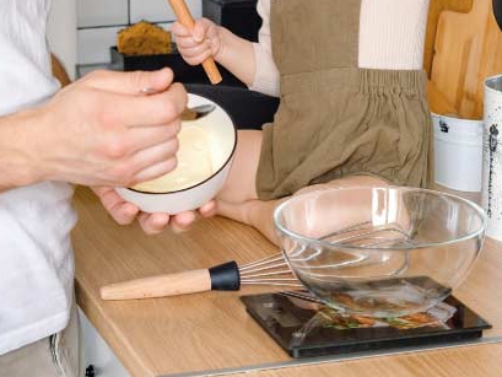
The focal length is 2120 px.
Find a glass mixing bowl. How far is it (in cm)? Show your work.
Pixel: (381, 246)
Edges: (280, 241), (479, 251)
Apparent span = sqrt((479 - 280)^2 + (251 - 241)^2) = 199 px
Real span ≈ 17.6 cm
Depth = focal length * real span / apparent span = 2120 * 17.6 / 199 = 187.5 cm
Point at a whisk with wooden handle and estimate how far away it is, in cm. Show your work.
Pixel: (258, 268)
Edges: (103, 297), (408, 236)
Apparent span = sqrt((408 - 103)^2 + (297 - 236)^2) = 311 px
Real span ≈ 28.5 cm
Depth = focal length * real span / apparent span = 2120 * 28.5 / 311 = 194.3 cm
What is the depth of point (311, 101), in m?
2.161
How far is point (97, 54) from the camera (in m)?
2.928
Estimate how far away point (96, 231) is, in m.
2.114
